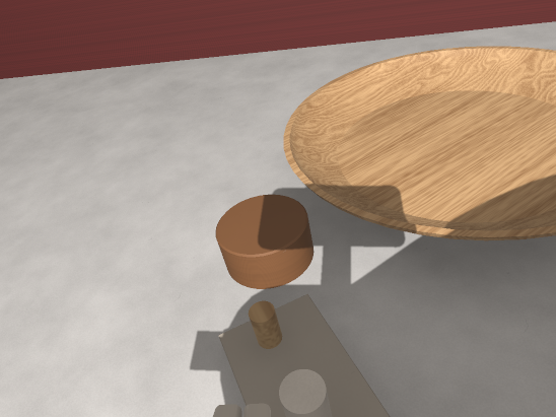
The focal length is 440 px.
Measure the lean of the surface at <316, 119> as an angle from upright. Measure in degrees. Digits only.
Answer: 54
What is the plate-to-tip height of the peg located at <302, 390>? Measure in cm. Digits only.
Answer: 3.9
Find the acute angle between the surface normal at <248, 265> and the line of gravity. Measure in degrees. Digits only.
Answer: 90
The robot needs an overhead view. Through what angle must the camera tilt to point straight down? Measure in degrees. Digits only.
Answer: 53
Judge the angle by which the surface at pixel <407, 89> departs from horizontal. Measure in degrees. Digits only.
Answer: 27
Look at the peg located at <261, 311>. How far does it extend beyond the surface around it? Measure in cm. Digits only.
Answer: 2.1
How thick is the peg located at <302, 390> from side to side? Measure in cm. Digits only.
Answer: 1.7
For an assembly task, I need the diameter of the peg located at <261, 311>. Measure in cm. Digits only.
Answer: 1.3
